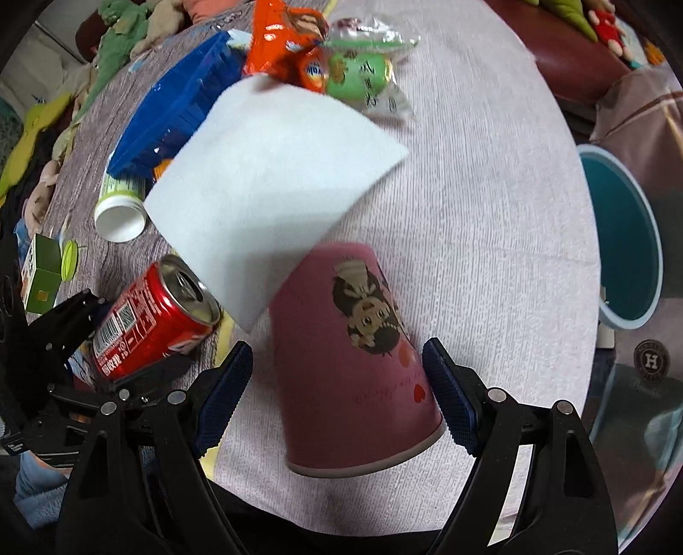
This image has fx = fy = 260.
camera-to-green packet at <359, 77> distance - 13.4 cm
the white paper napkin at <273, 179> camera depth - 12.4 cm
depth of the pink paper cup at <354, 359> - 9.1 cm
